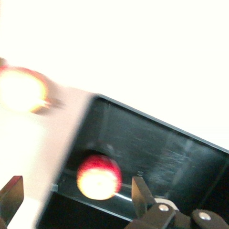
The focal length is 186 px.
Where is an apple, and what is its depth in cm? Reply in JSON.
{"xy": [99, 177], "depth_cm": 30.6}
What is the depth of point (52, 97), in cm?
34.3
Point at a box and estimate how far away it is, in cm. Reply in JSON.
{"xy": [164, 148], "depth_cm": 35.9}
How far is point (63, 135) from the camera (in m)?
0.36
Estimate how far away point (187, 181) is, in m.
0.37
